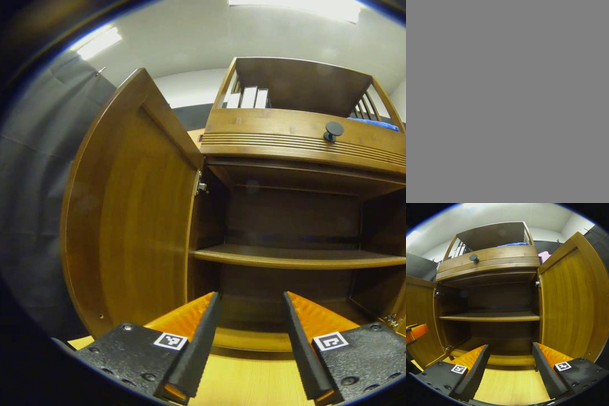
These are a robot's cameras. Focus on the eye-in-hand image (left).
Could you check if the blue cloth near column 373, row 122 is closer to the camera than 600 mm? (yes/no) Yes.
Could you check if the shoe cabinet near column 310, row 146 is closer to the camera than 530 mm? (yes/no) Yes.
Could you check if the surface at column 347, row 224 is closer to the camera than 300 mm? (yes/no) No.
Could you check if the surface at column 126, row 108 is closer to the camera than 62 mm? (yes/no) No.
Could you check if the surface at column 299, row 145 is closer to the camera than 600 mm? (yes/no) Yes.
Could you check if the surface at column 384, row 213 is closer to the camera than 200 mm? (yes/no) No.
